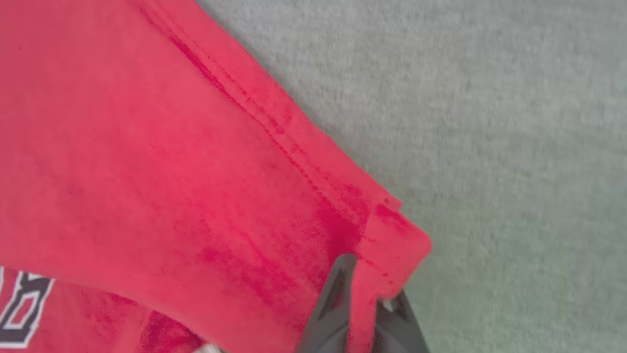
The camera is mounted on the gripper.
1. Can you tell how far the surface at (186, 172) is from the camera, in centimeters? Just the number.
14
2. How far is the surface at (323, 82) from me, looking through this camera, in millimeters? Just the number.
142
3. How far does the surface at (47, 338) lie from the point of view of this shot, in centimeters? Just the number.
16
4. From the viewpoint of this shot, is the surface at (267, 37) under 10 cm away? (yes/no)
No
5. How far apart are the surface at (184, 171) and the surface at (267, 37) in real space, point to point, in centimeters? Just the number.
6
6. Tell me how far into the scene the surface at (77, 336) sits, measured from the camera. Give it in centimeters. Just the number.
15
